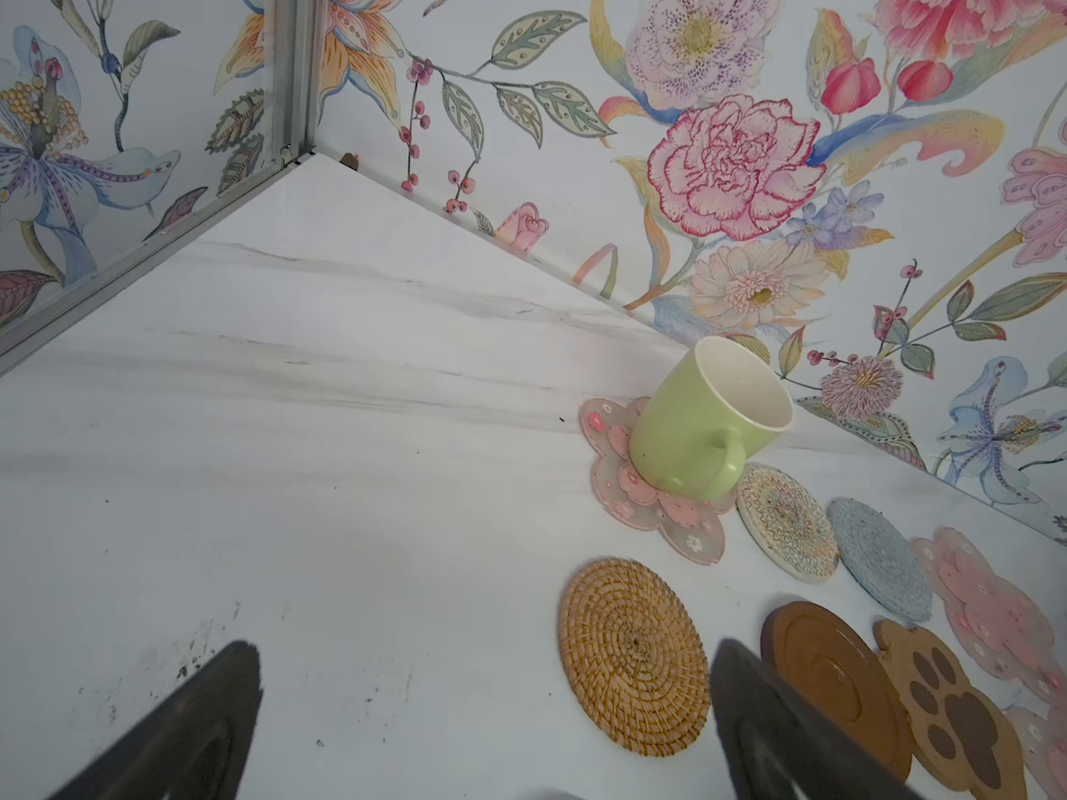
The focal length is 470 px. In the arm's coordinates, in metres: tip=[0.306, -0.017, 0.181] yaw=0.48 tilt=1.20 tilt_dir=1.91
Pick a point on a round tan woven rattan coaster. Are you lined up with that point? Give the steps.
Round tan woven rattan coaster: pixel (632, 653)
Spot straight below the gripper: (356, 768)
Error right in the picture: about 0.161 m
Error up in the picture: about 0.057 m
Picture right, in the arm's axes = (cos(yaw), sin(yaw)) = (cos(0.48), sin(0.48)) = (0.887, 0.462)
Picture up, in the arm's axes = (-sin(yaw), cos(yaw)) = (-0.462, 0.887)
Move = error right * picture right + error up * picture up = 0.161 * (0.887, 0.462) + 0.057 * (-0.462, 0.887) = (0.116, 0.125) m
New position = tip + move = (0.306, -0.017) + (0.116, 0.125) = (0.422, 0.108) m
Length of the move = sqrt(0.116^2 + 0.125^2) = 0.171 m
Lined up (within 0.02 m)? 0.171 >= 0.02, so no
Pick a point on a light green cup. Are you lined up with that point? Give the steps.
Light green cup: pixel (720, 408)
Spot straight below the gripper: (356, 768)
Error right in the picture: about 0.193 m
Error up in the picture: about 0.174 m
Picture right, in the arm's axes = (cos(yaw), sin(yaw)) = (cos(0.48), sin(0.48)) = (0.887, 0.462)
Picture up, in the arm's axes = (-sin(yaw), cos(yaw)) = (-0.462, 0.887)
Move = error right * picture right + error up * picture up = 0.193 * (0.887, 0.462) + 0.174 * (-0.462, 0.887) = (0.091, 0.244) m
New position = tip + move = (0.306, -0.017) + (0.091, 0.244) = (0.397, 0.227) m
Length of the move = sqrt(0.091^2 + 0.244^2) = 0.260 m
Lined up (within 0.02 m)? 0.260 >= 0.02, so no
